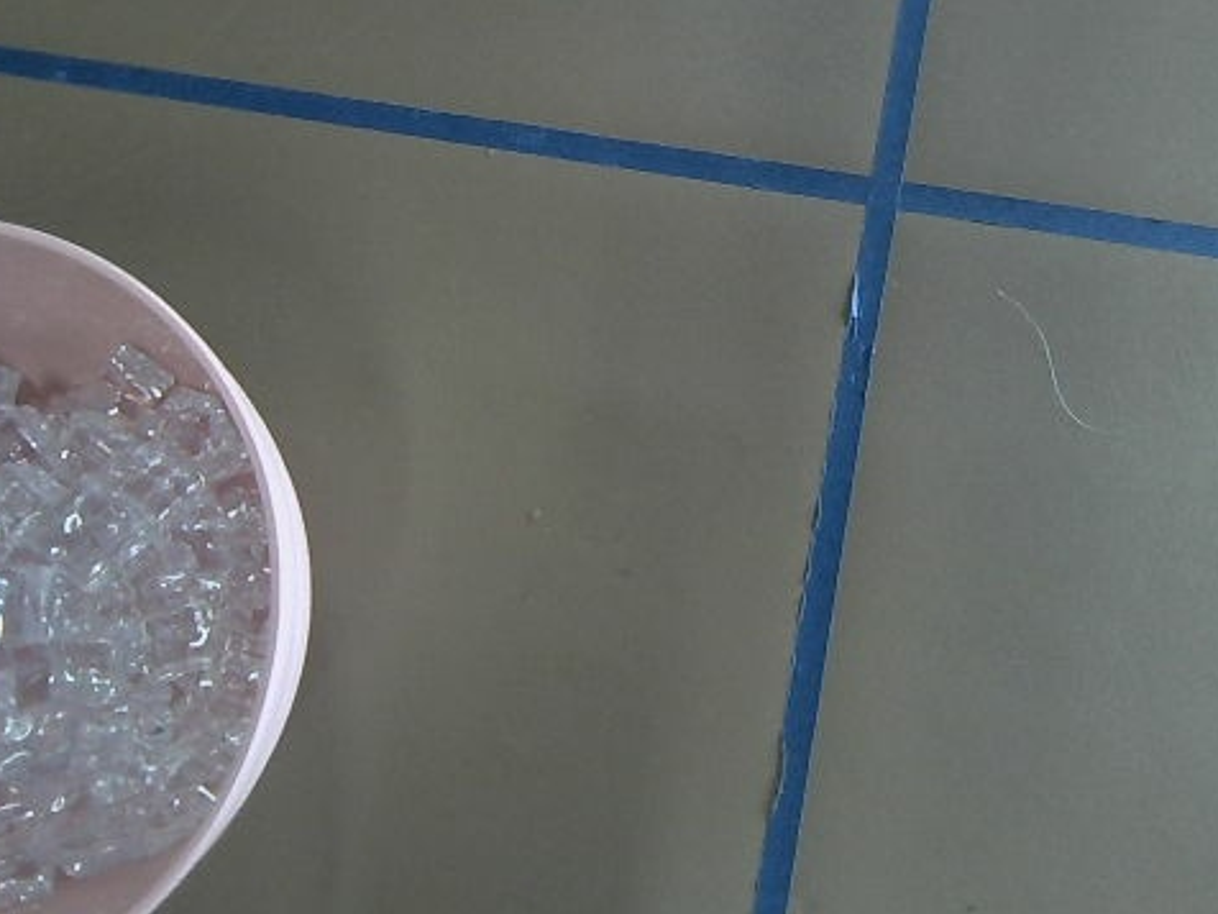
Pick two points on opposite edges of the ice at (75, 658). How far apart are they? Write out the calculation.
Real size ≈ 14.3 cm
Edge pixels: (75, 387), (75, 876)
Apparent size = 876 − 387 = 489 px
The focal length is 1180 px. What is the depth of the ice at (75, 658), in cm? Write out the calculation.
Distance = focal length × real size / apparent size = 1180 × 14.3 / 489 = 34.5 cm
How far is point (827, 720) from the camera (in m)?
0.374
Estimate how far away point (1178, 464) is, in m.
0.382
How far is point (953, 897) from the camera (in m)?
0.364
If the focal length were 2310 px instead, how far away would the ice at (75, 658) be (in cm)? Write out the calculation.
Distance = focal length × real size / apparent size = 2310 × 14.3 / 489 = 67.6 cm
